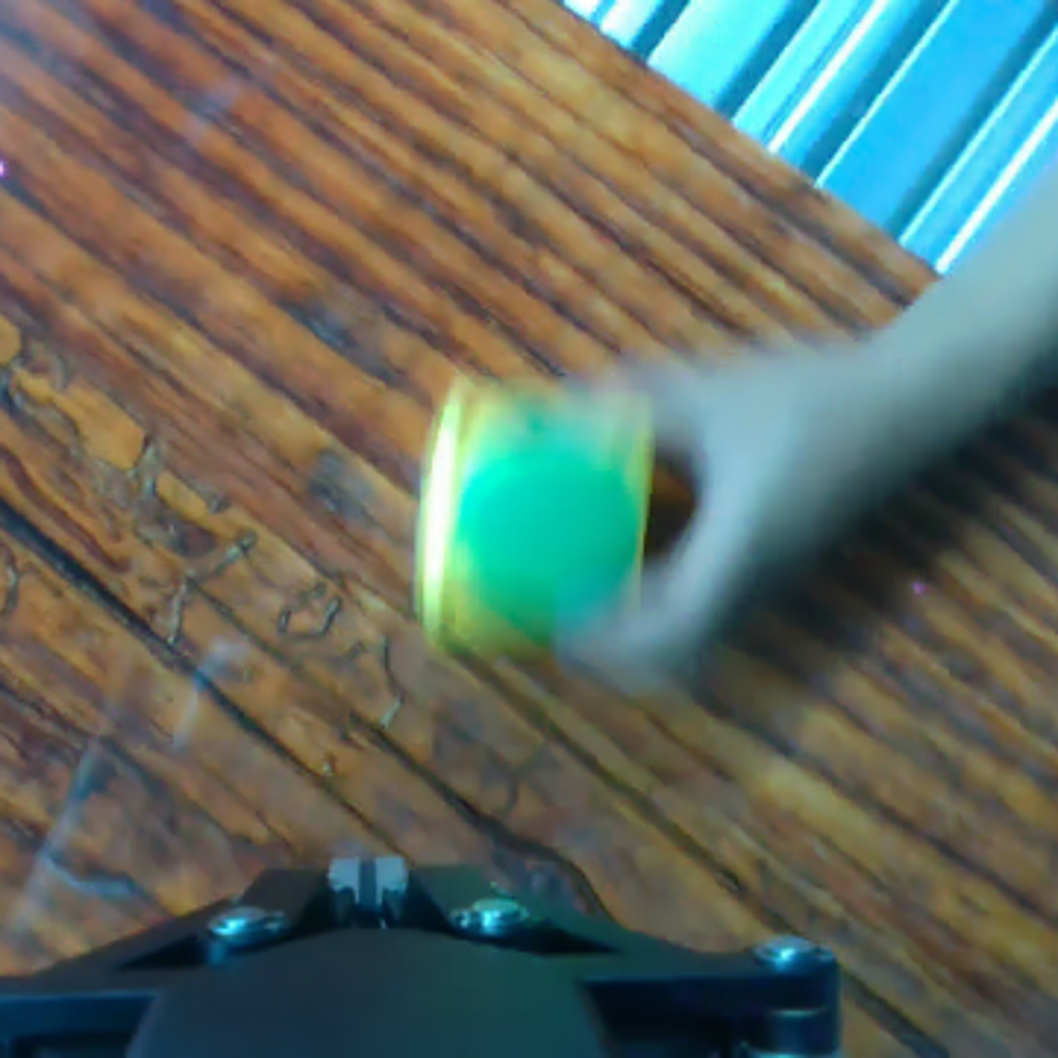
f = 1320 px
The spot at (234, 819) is 0.0 cm above the table.
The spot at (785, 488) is 9.9 cm above the table.
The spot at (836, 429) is 9.8 cm above the table.
